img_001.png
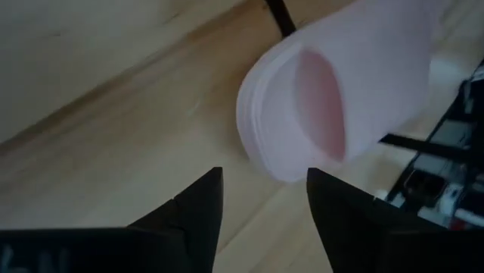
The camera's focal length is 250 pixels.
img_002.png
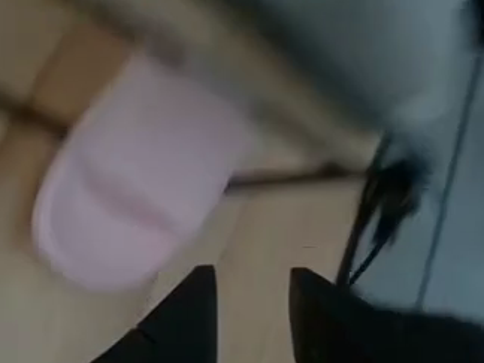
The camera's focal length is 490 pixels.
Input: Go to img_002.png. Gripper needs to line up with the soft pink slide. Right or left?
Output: left
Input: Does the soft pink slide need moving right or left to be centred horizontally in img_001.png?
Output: left
